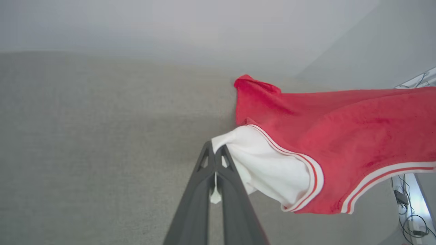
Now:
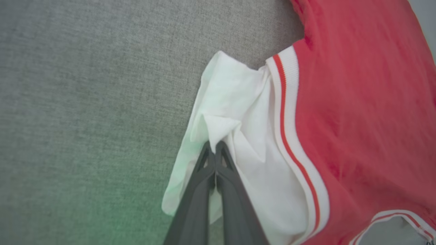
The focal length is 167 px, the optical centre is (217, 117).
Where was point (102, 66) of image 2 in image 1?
out of view
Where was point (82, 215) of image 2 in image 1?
out of view
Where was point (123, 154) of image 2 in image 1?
out of view
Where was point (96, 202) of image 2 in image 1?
out of view
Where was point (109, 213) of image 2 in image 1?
out of view
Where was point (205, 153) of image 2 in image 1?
on the gripper
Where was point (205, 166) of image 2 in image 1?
on the gripper
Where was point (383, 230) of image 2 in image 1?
out of view
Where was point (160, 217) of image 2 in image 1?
out of view
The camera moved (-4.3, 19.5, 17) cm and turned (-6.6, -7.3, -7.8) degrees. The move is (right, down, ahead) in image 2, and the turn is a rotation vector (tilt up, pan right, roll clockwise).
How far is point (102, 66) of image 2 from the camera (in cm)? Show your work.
Match in image 1: out of view, so can't triangulate
Estimated depth: about 9.0 cm
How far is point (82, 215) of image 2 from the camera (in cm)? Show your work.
Match in image 1: out of view, so can't triangulate
Estimated depth: about 8.3 cm
